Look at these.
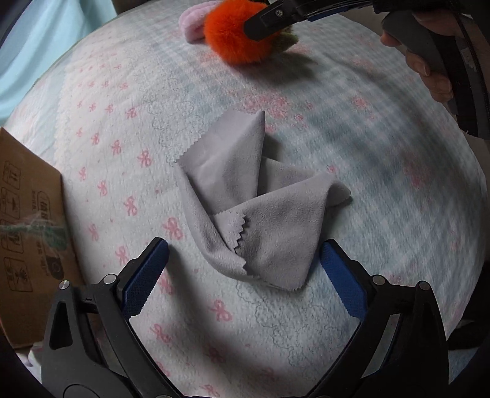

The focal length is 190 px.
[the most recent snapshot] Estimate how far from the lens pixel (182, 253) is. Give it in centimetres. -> 10.9 centimeters
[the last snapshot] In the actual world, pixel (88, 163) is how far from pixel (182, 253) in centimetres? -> 12.8 centimeters
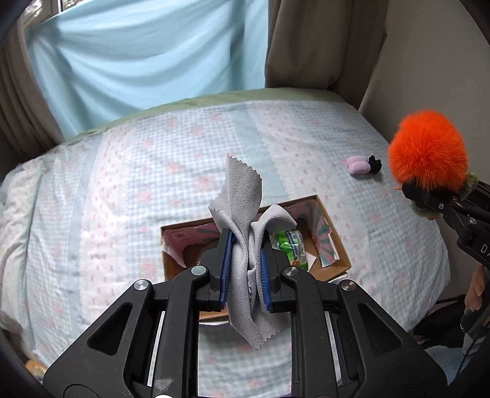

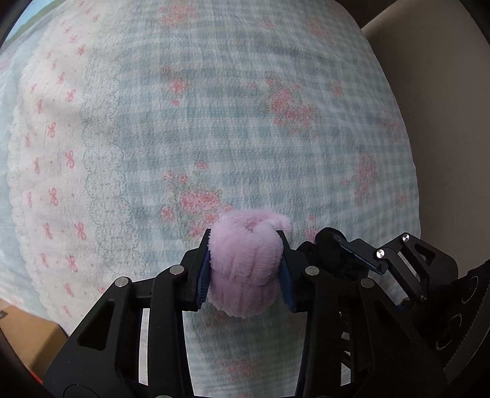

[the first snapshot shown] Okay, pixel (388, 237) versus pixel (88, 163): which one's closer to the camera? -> Pixel (388, 237)
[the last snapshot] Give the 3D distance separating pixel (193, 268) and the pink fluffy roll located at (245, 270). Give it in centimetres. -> 2.6 centimeters
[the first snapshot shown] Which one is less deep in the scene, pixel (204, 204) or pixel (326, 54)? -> Pixel (204, 204)
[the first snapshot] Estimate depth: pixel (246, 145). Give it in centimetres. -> 11.6 centimeters
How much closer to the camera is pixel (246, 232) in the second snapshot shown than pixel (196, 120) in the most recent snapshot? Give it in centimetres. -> 2.2 centimeters
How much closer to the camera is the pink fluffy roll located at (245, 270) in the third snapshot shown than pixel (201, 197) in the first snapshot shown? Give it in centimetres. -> 2.8 centimeters
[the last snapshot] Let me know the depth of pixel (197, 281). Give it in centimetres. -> 7.5 centimeters
